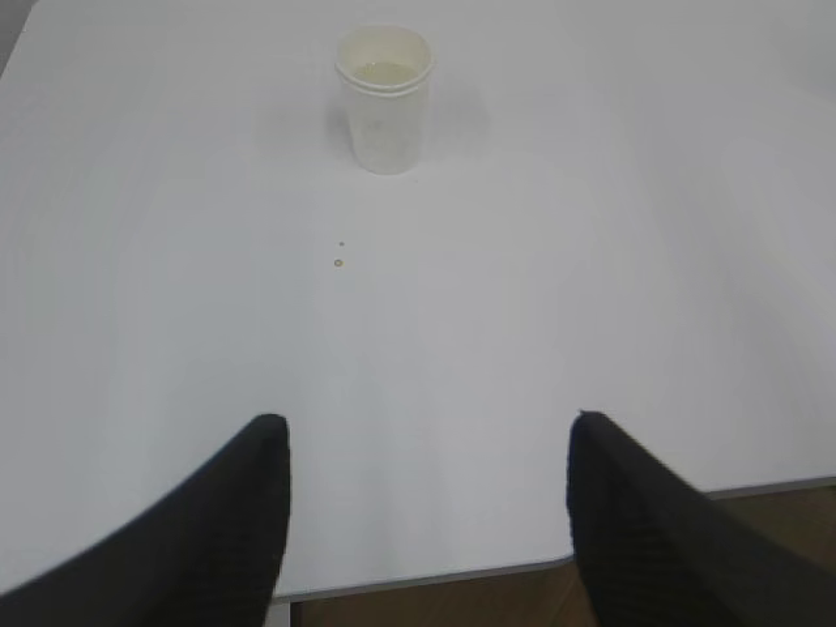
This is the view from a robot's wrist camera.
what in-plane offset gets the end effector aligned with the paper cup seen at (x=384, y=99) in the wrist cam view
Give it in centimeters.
Left by 2.7 centimeters, up by 3.8 centimeters.
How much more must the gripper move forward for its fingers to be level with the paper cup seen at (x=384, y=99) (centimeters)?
Roughly 34.9 centimeters.
